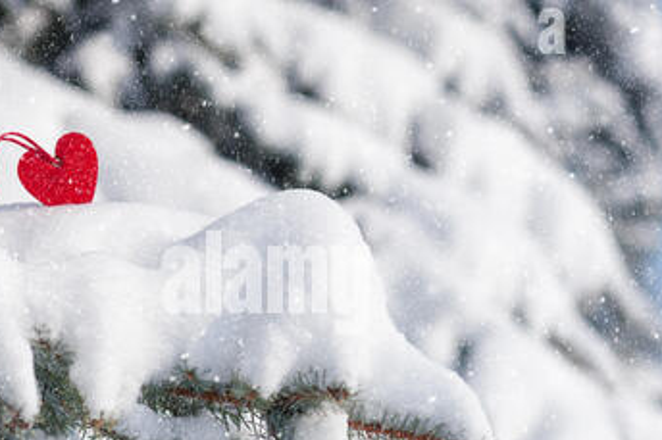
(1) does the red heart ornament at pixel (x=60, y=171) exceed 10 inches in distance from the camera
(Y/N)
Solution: Y
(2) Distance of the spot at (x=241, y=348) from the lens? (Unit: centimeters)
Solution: 40.3 centimeters
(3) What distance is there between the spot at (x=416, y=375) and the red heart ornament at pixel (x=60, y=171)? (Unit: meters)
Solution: 0.285 meters
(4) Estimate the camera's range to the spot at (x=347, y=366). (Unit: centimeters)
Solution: 38.9 centimeters
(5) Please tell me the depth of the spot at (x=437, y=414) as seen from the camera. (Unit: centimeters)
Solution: 41.3 centimeters
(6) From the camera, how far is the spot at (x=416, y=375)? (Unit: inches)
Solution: 16.5 inches
